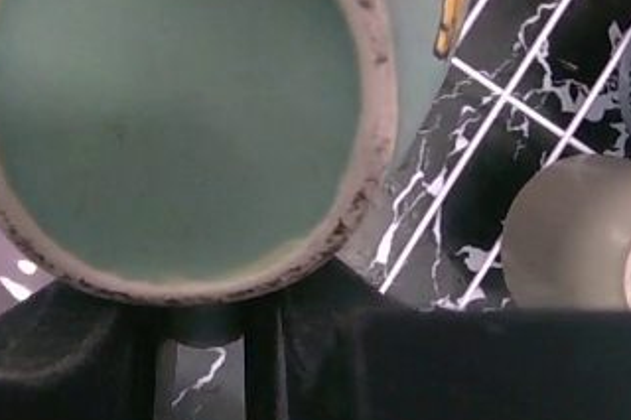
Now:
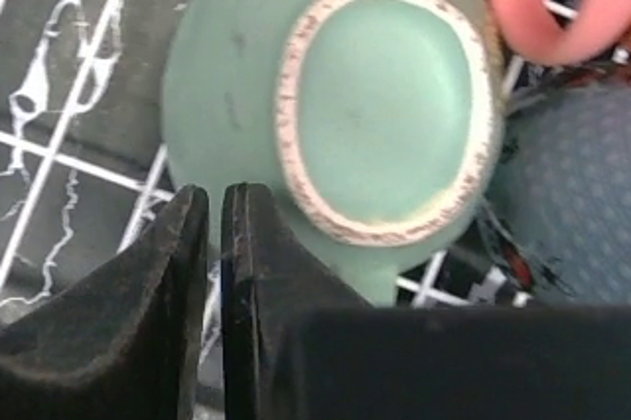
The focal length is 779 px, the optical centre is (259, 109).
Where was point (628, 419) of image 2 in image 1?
on the gripper
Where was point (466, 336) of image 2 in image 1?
on the gripper
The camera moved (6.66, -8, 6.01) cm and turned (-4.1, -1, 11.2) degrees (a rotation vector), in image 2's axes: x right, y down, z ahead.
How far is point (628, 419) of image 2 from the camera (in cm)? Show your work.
Same point in image 1: it moves with the camera, so can't triangulate
Depth by eye ≈ 3.1 cm
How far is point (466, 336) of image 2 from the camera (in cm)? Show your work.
Same point in image 1: it moves with the camera, so can't triangulate
Depth by eye ≈ 3.4 cm
